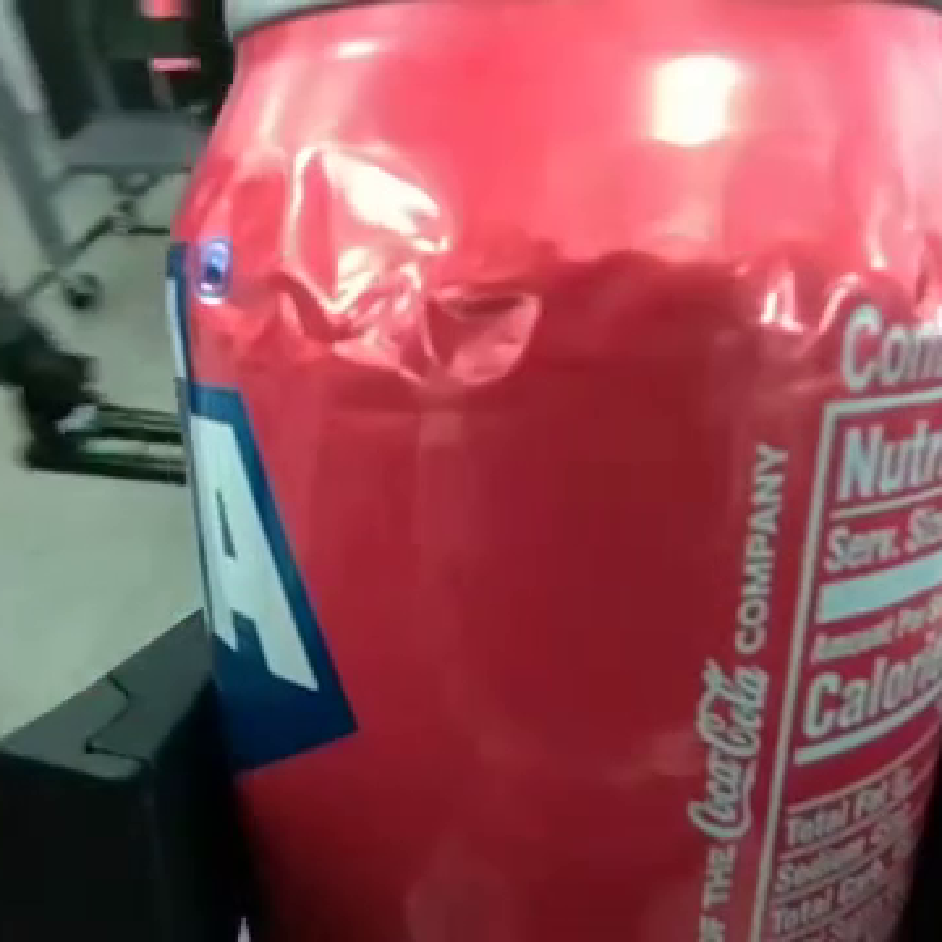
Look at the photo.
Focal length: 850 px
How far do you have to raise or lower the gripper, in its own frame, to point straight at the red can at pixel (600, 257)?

Up: 50 mm.

